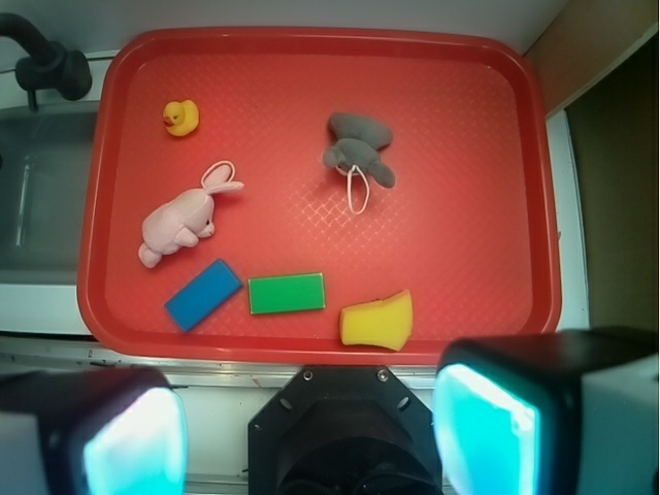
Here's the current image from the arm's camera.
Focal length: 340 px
[request] Test: the yellow duck at pixel (179, 113) width greater than 0.52 in?
[reply] Yes
